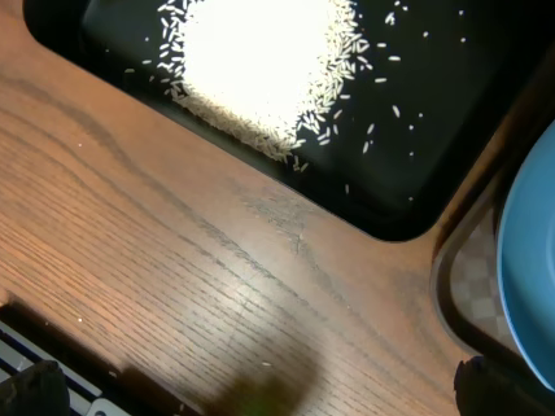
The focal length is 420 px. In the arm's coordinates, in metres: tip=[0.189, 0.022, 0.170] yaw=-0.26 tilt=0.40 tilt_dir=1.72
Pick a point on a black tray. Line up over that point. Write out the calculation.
Black tray: at (455, 79)
Where the gripper would land: (304, 260)
Error right in the image ≈ 0.086 m
Error up in the image ≈ 0.111 m
Image right, in the arm's axes = (cos(yaw), sin(yaw)) = (cos(-0.26), sin(-0.26)) = (0.966, -0.257)
Image up, in the arm's axes = (-sin(yaw), cos(yaw)) = (0.257, 0.966)
Move = error right · image right + error up · image up = 0.086 · (0.966, -0.257) + 0.111 · (0.257, 0.966) = (0.112, 0.085) m
Target = tip + move = (0.189, 0.022) + (0.112, 0.085) = (0.301, 0.107) m
Distance to move = √(0.112² + 0.085²) = 0.141 m
Already lined up (within 0.02 m)? 0.141 ≥ 0.02, so no
